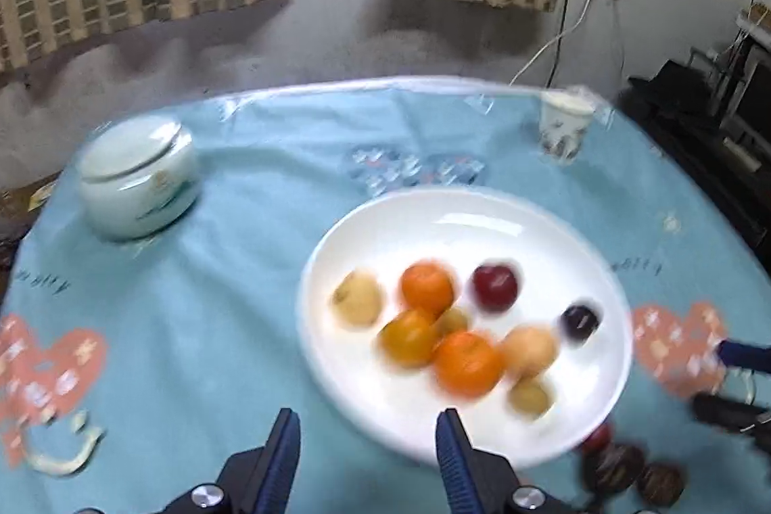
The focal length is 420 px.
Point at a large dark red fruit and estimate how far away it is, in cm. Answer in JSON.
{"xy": [495, 284], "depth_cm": 29.4}
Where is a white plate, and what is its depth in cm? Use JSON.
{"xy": [465, 229], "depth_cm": 36.5}
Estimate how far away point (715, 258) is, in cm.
37.1
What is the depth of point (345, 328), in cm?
30.3
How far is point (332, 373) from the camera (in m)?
0.26
